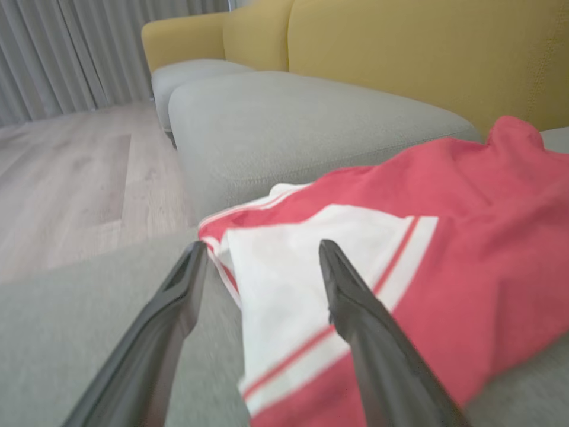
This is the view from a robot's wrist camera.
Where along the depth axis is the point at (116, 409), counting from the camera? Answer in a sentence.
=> From the viewpoint of this photo, the point at (116, 409) is 0.048 metres away.
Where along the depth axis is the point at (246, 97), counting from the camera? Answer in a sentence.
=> From the viewpoint of this photo, the point at (246, 97) is 0.764 metres away.
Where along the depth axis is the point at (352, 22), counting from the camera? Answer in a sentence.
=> From the viewpoint of this photo, the point at (352, 22) is 0.935 metres away.
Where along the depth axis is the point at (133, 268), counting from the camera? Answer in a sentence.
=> From the viewpoint of this photo, the point at (133, 268) is 0.217 metres away.
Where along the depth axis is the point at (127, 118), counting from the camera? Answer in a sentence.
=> From the viewpoint of this photo, the point at (127, 118) is 2.328 metres away.
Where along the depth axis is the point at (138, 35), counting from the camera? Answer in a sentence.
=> From the viewpoint of this photo, the point at (138, 35) is 2.738 metres away.
